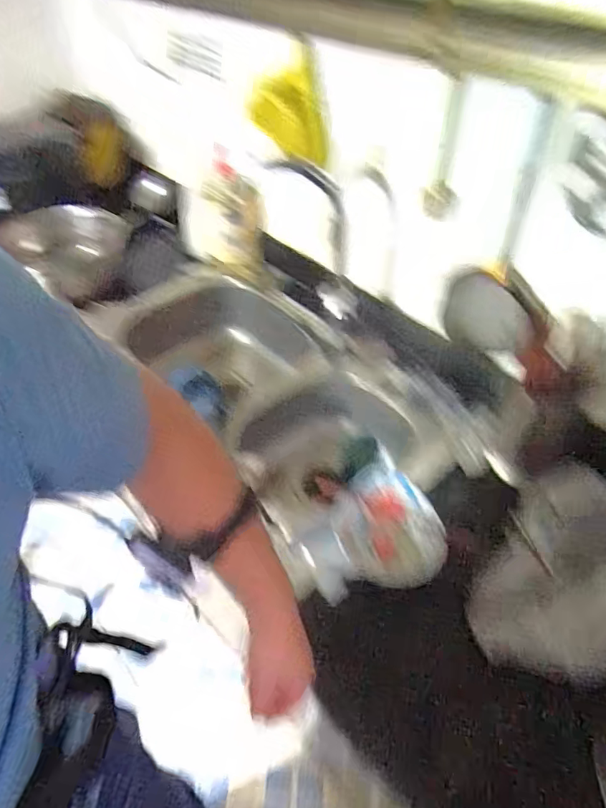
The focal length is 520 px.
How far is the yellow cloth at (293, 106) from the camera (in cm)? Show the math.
Endpoints: (299, 44), (326, 167)
Physical span ≈ 22.9 cm
Span in the image = √((326 - 299)² + (167 - 44)²) = 126 px
Depth = focal length × physical span / span in the image = 520 × 22.9 / 126 = 94.5 cm
